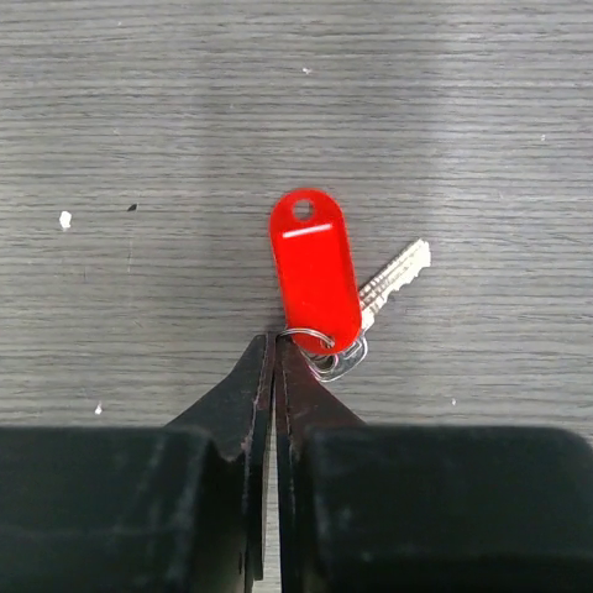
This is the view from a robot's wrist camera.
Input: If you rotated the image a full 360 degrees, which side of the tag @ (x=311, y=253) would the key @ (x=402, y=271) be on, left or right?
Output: Right.
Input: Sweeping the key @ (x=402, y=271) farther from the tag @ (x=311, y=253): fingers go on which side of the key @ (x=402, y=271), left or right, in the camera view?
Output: Left.
